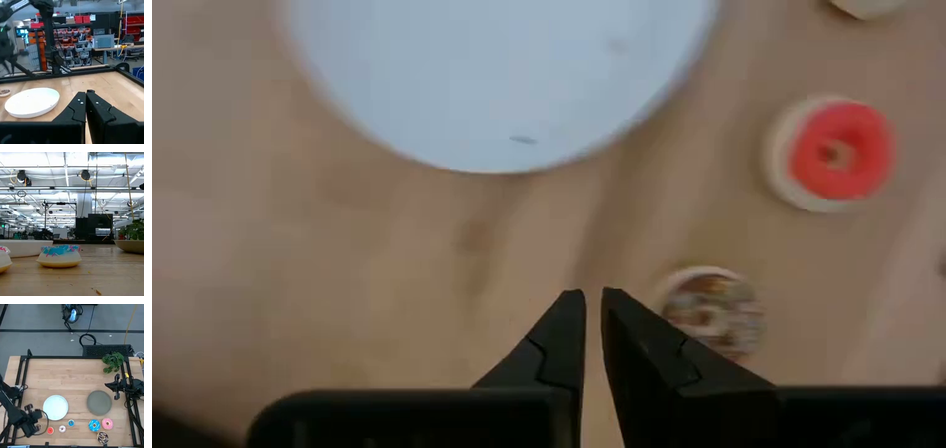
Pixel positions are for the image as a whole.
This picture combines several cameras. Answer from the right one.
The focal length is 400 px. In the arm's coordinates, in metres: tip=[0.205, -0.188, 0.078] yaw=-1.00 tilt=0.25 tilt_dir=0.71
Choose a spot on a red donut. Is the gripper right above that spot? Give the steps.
Red donut: pixel (834, 148)
Where the gripper would land: (580, 251)
Offset right in the image ≈ 0.103 m
Offset up in the image ≈ 0.046 m
Image right, in the arm's axes = (cos(yaw), sin(yaw)) = (cos(-1.00), sin(-1.00)) = (0.540, -0.841)
Image up, in the arm's axes = (-sin(yaw), cos(yaw)) = (0.841, 0.540)
Move = offset right × image right + offset up × image up = 0.103 × (0.540, -0.841) + 0.046 × (0.841, 0.540) = (0.094, -0.062) m
Goal = tip + move = (0.205, -0.188) + (0.094, -0.062) = (0.299, -0.250) m
Distance to move = √(0.094² + (-0.062)²) = 0.113 m
Lined up (within 0.02 m)? 0.113 ≥ 0.02, so no
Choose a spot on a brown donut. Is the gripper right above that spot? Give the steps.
Brown donut: pixel (711, 309)
Where the gripper would land: (580, 251)
Offset right in the image ≈ 0.059 m
Offset up in the image ≈ -0.025 m
Image right, in the arm's axes = (cos(yaw), sin(yaw)) = (cos(-1.00), sin(-1.00)) = (0.540, -0.841)
Image up, in the arm's axes = (-sin(yaw), cos(yaw)) = (0.841, 0.540)
Move = offset right × image right + offset up × image up = 0.059 × (0.540, -0.841) + (-0.025) × (0.841, 0.540) = (0.011, -0.063) m
Goal = tip + move = (0.205, -0.188) + (0.011, -0.063) = (0.216, -0.251) m
Distance to move = √(0.011² + (-0.063)²) = 0.064 m
Lined up (within 0.02 m)? 0.064 ≥ 0.02, so no
